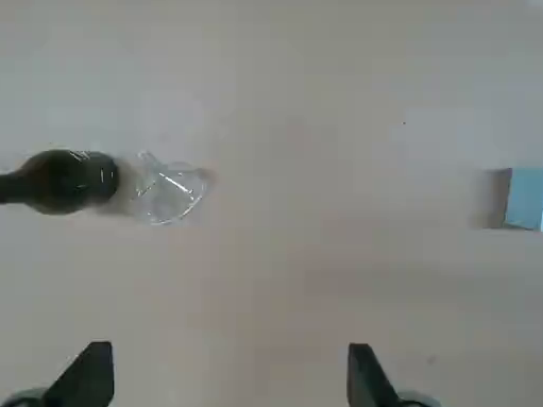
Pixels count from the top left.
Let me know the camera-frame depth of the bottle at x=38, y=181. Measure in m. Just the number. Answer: 0.452
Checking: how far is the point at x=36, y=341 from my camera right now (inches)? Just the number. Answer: 26.1
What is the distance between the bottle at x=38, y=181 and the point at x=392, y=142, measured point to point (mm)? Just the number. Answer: 504
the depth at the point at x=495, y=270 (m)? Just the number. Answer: 0.690
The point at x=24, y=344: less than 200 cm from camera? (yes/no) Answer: yes
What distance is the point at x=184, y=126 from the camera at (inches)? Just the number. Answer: 25.4
